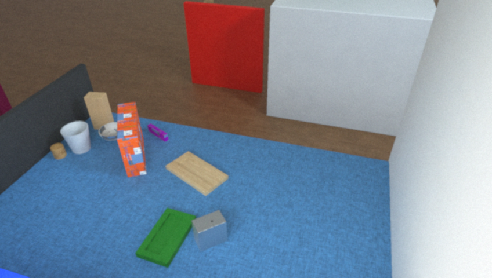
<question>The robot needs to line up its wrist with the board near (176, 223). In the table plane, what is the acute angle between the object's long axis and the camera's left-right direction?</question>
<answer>70°.</answer>
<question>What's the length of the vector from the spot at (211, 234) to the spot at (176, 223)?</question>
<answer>124 mm.</answer>
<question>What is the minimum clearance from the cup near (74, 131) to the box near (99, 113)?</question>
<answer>66 mm.</answer>
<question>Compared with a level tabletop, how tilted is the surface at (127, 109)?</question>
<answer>0°.</answer>
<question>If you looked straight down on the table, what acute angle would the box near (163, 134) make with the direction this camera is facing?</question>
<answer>48°.</answer>
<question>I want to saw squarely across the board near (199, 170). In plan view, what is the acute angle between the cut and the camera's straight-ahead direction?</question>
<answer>41°.</answer>
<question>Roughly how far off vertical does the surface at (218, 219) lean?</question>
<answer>90°.</answer>
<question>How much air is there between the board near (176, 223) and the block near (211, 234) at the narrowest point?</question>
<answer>22 mm.</answer>
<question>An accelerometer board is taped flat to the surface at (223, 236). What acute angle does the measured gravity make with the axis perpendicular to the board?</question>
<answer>90°.</answer>
